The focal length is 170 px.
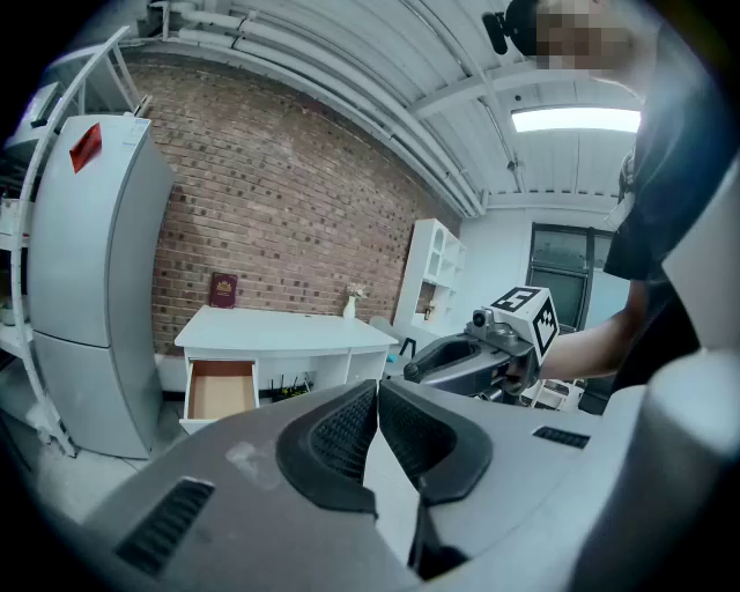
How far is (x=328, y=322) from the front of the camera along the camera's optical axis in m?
1.29

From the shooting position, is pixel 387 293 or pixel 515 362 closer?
pixel 515 362

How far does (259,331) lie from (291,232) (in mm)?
732

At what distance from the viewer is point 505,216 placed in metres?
2.14

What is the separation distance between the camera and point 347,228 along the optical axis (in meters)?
1.43

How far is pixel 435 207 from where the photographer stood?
2.15 metres

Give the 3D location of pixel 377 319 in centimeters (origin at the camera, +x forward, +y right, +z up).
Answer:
(169.9, 2.8, -22.8)

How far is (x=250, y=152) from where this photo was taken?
828 mm

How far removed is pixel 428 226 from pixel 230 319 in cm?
186.2

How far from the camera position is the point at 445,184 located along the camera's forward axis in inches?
73.49

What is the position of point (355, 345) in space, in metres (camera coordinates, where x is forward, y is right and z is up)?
(0.973, -0.109, -0.277)

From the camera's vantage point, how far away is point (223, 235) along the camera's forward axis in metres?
0.87

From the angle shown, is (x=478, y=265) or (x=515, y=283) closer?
(x=515, y=283)

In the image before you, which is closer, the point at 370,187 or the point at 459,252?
the point at 370,187

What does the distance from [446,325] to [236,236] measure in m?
2.44

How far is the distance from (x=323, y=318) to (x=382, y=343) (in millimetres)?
530

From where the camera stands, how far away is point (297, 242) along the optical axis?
1200 millimetres

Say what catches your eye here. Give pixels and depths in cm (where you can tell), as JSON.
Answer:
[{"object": "grey fridge", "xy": [87, 289]}, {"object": "small vase", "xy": [350, 305], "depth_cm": 147.6}, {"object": "red book", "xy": [223, 289], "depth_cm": 90.2}]
